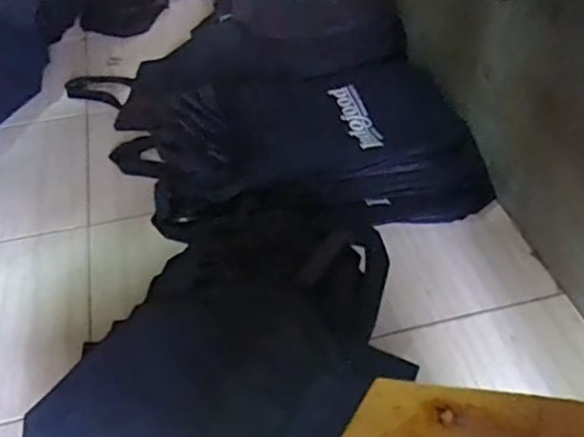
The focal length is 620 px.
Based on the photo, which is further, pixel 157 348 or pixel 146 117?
pixel 146 117

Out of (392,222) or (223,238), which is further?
(392,222)

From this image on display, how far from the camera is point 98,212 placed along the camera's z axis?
125.4 cm

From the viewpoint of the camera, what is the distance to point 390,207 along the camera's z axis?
1165 millimetres

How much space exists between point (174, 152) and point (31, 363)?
1.461 feet

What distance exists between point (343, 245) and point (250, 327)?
186 mm

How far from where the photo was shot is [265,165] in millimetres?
1161

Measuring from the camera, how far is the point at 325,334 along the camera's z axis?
33.48 inches

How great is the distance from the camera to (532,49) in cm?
100.7

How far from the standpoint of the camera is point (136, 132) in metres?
1.440

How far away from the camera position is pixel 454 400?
643 mm

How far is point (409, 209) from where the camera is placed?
1167mm

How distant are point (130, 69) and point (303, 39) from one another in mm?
496

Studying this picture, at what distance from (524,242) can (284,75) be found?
64.4cm

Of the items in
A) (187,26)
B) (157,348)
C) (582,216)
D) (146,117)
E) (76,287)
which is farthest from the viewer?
(187,26)

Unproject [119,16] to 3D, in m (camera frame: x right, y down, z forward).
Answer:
(-0.525, -0.615, 1.888)

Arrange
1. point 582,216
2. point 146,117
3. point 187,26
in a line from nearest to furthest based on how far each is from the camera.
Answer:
1. point 582,216
2. point 146,117
3. point 187,26

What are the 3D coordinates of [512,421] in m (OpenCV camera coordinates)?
(0.211, 0.195, 0.595)

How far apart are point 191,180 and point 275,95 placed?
31.1cm

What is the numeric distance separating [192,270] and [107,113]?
720mm

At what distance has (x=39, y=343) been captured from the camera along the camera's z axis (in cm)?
102.6

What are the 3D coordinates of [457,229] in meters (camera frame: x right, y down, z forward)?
(0.311, 0.021, 1.165)

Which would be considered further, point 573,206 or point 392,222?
point 392,222
